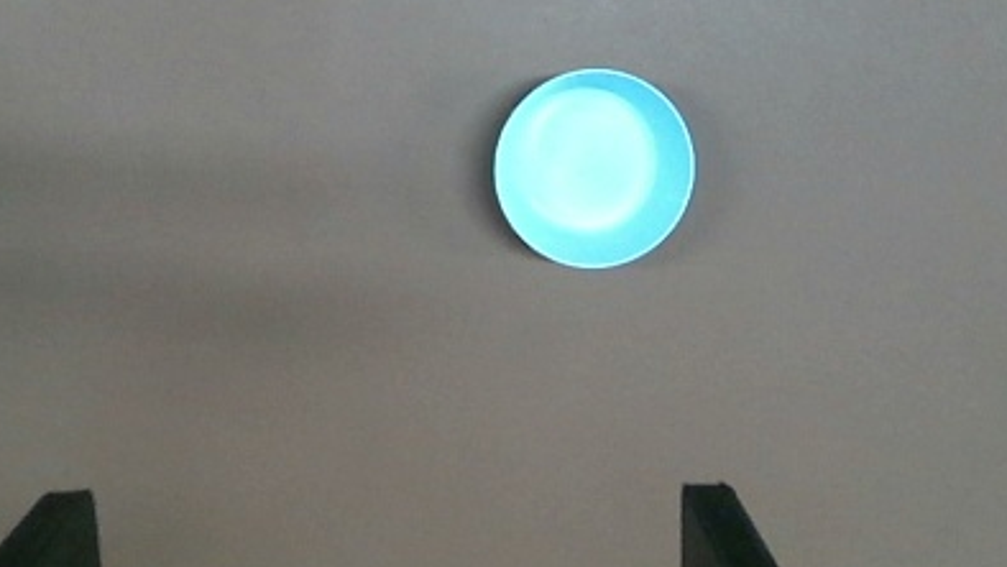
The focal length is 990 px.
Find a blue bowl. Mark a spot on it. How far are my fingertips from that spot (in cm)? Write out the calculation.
Where the fingertips would meet: pixel (391, 504), depth ≈ 16.4 cm
Blue bowl: pixel (594, 151), depth ≈ 62.8 cm
Ahead = object depth - fingertip depth = 62.8 - 16.4 = 46.4 cm
Right of the fingertips ≈ 9.8 cm
Down from the fingertips ≈ -5.5 cm
Distance = sqrt(ahead^2 + right^2 + down^2) = sqrt(46.4^2 + 9.8^2 + (-5.5)^2) = 47.7 cm
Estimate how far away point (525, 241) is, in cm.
61.2
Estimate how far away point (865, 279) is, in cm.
64.7
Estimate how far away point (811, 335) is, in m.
0.650
